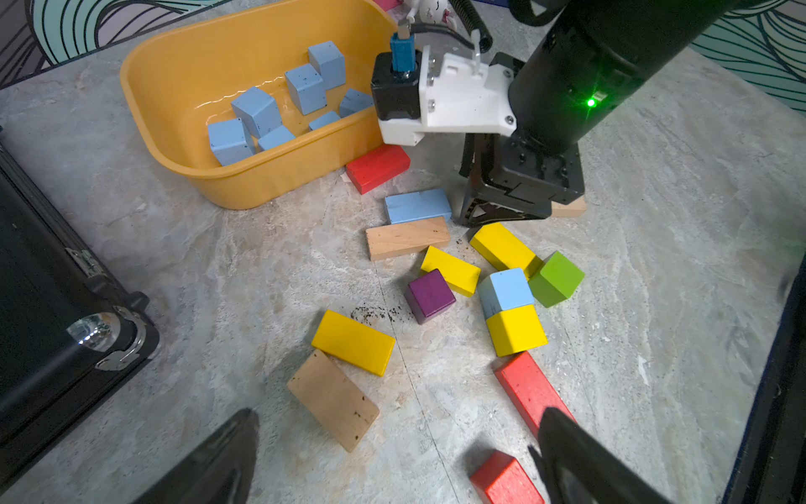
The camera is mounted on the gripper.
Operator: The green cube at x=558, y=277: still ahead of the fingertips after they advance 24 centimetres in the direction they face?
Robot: No
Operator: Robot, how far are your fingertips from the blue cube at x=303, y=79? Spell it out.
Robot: Thirty-one centimetres
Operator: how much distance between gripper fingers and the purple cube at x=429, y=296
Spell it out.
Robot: Thirteen centimetres
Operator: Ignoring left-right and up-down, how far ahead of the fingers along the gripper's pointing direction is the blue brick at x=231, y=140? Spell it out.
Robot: Twenty-one centimetres
